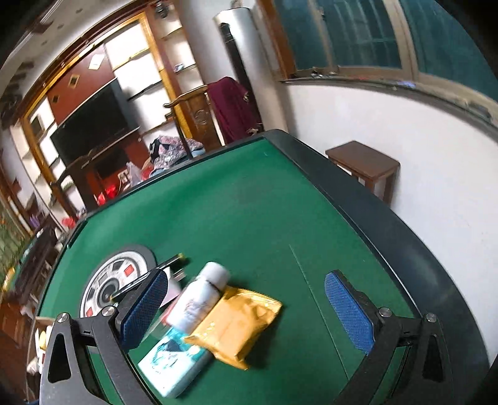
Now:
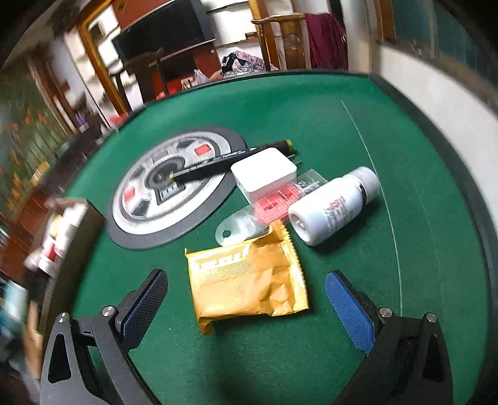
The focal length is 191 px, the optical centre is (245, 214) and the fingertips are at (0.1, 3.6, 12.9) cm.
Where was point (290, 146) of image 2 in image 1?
[181, 258]
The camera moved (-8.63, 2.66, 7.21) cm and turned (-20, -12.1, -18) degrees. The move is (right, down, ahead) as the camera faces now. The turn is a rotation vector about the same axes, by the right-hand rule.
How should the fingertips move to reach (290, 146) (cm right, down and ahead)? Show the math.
Same point in image 1: (181, 258)
Lens distortion: too large to triangulate
Depth by eye ~ 20.7 cm
Right of the camera ~ 5.2 cm
Down from the camera ~ -7.9 cm
Offset = (right, down, depth) - fingertips = (5.2, -7.9, 20.7) - (0.1, 3.6, 12.9) = (5.1, -11.5, 7.8) cm
Between the fingers? no
